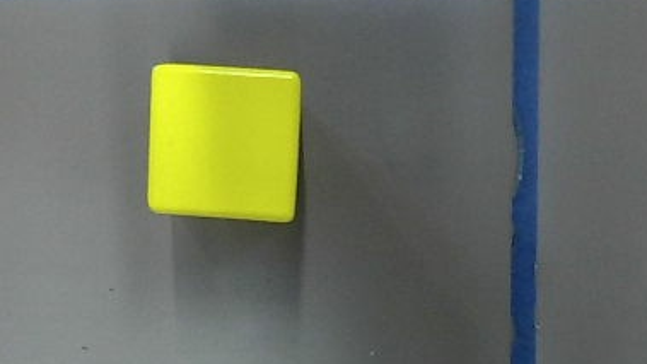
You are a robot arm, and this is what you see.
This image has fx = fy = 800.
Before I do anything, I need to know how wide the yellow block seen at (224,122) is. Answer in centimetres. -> Best guess: 4.9 centimetres.
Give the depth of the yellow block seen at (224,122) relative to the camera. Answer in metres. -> It's about 0.264 metres away.
